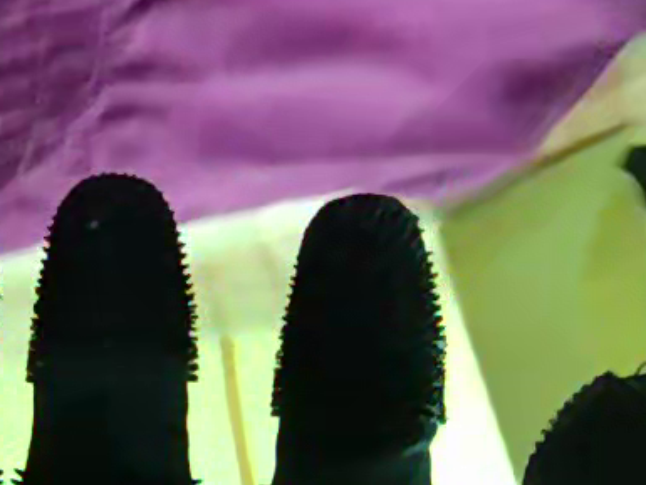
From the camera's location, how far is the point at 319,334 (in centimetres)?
10.9

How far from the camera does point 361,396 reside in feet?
0.353

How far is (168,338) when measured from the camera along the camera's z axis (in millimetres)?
101

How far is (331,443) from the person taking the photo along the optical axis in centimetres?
10.7

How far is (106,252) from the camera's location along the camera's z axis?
10.0cm

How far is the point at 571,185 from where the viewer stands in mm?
417

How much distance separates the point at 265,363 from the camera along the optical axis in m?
0.721

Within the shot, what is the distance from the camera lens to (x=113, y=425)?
95mm

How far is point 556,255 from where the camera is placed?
0.425m
